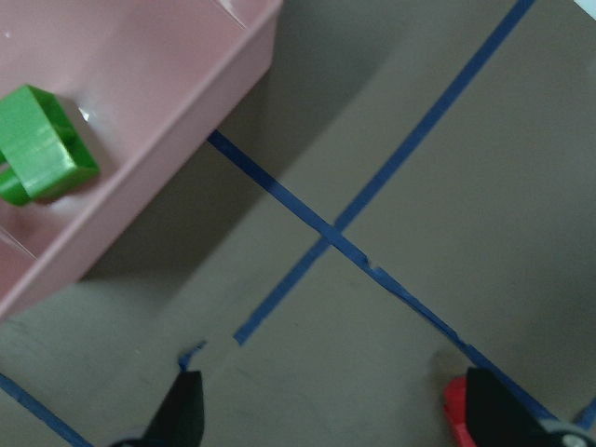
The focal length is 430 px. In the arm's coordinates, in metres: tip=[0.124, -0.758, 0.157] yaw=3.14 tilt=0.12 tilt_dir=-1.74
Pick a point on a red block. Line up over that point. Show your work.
Red block: pixel (456, 413)
Spot straight below the gripper: (313, 305)
Error right in the picture: about 0.094 m
Error up in the picture: about -0.072 m
Picture right, in the arm's axes = (cos(yaw), sin(yaw)) = (cos(3.14), sin(3.14)) = (-1.000, 0.002)
Picture up, in the arm's axes = (-sin(yaw), cos(yaw)) = (-0.002, -1.000)
Move = error right * picture right + error up * picture up = 0.094 * (-1.000, 0.002) + (-0.072) * (-0.002, -1.000) = (-0.094, 0.072) m
Target = tip + move = (0.124, -0.758) + (-0.094, 0.072) = (0.030, -0.686) m
Distance to move = sqrt((-0.094)^2 + 0.072^2) = 0.118 m
Lined up to begin with (within 0.02 m)? 0.118 >= 0.02, so no
